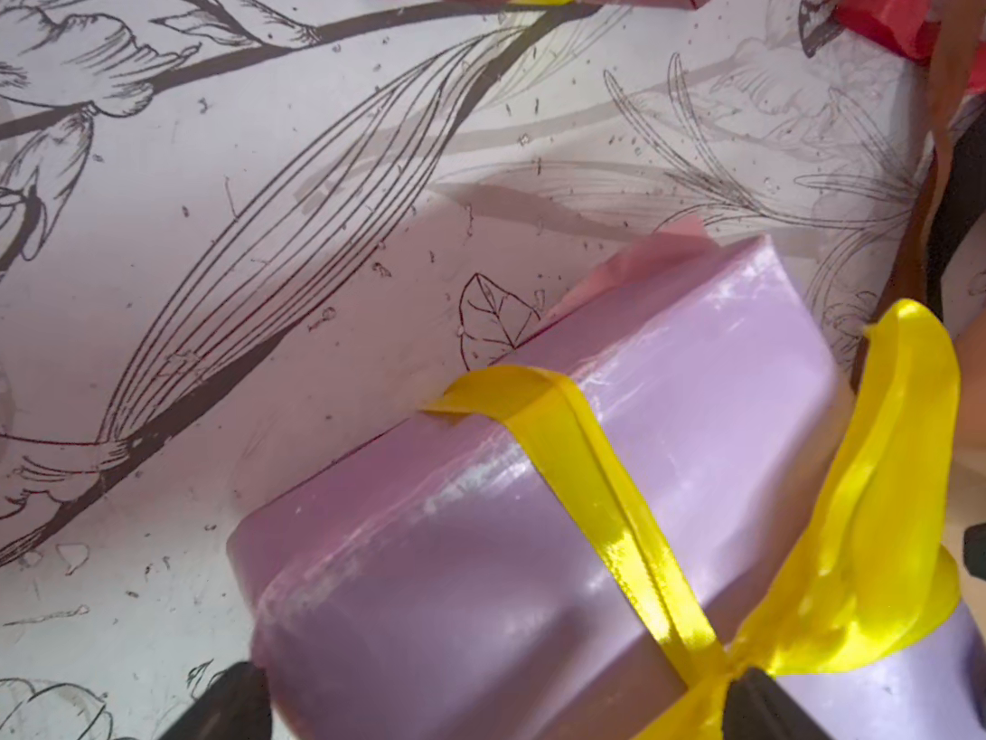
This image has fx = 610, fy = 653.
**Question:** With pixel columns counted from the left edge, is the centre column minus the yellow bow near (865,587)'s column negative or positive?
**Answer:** negative

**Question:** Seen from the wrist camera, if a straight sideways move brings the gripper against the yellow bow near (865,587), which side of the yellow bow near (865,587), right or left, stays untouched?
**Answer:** right

